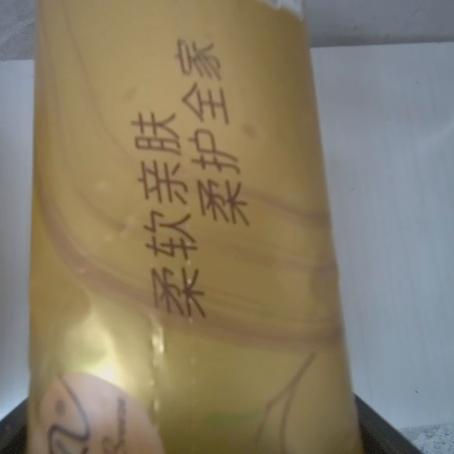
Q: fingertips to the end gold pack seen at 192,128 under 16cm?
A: yes
